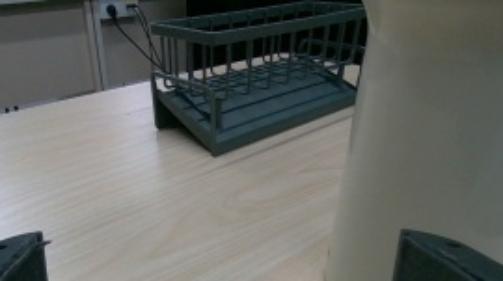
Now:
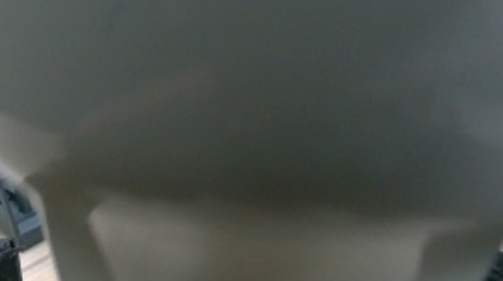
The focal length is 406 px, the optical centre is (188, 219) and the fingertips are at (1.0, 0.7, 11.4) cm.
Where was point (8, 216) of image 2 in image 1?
[209, 129]
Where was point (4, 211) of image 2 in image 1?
[210, 124]
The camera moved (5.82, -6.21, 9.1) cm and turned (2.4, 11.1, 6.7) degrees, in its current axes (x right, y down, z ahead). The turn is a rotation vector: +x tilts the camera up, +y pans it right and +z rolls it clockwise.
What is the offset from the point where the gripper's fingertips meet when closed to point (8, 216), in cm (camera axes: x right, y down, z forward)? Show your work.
Same point in image 1: (209, 129)
Lens distortion: small
With the camera's turn undone = (209, 129) rotated by (-2.4, -11.1, -6.7) degrees = (121, 149)
Parallax in x = 121 - 8 = 113 px
Pixels from centre = 121 - 188 = -67 px
Depth = (focal length · move right - pixels from centre · move ahead) / parallax = (406 · 5.82 - (-67) · 9.1) / 113 = (2362.92 - (-609.7)) / 113 = 2972.62 / 113 = 26.3 cm
Right of the camera = (x - centre x) · depth / focal length = (8 - 188) · 26.3 / 406 = -11.7 cm
Down from the camera = (y - centre y) · depth / focal length = (216 - 219) · 26.3 / 406 = -0.2 cm
From the fingertips = (right, down, depth) - fingertips = (-11.7, -0.2, 26.3) - (1.0, 0.7, 11.4) = (-12.7, -0.9, 14.9) cm
If I closed now, would that point be between the fingertips? no
